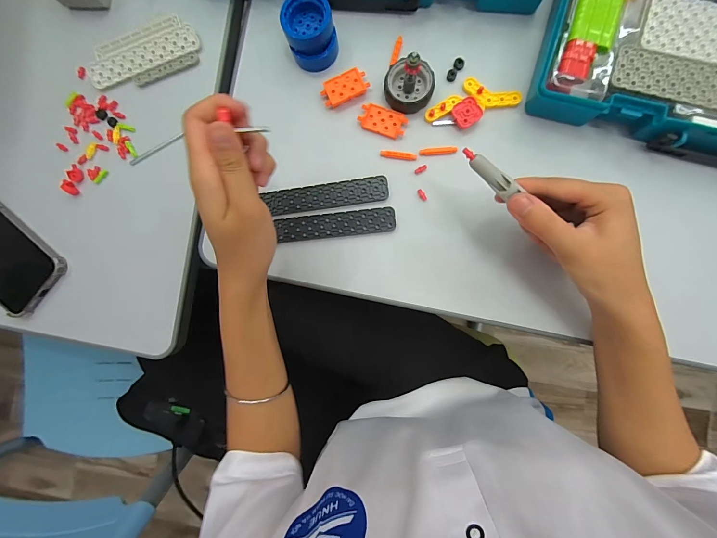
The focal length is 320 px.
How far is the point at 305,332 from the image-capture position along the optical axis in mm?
344

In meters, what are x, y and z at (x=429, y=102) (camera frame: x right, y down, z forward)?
(0.073, -0.171, 0.329)

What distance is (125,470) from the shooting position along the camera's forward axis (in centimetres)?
103.4

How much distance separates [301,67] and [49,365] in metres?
0.781

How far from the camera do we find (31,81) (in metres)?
0.361

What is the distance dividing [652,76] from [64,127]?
59.0 cm

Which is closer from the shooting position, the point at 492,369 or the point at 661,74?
the point at 661,74

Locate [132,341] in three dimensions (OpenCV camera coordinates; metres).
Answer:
(-0.256, 0.082, 0.363)

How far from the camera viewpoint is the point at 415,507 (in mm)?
218

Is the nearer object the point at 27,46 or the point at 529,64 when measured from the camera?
the point at 529,64

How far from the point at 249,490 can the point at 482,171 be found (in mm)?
340

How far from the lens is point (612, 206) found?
0.234 m

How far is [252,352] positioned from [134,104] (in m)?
0.307

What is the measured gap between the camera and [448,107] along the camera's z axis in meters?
0.323

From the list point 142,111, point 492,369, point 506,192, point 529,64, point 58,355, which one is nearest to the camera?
point 506,192

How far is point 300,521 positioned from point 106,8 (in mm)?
551

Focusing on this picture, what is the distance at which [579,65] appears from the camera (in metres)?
0.282

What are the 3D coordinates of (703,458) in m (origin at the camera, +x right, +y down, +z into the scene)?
(0.307, 0.169, 0.286)

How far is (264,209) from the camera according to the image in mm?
234

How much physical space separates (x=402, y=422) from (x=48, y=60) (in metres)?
0.562

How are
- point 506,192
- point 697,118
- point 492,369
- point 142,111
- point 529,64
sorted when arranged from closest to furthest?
point 506,192 → point 697,118 → point 529,64 → point 142,111 → point 492,369

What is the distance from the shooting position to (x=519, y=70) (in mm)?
322
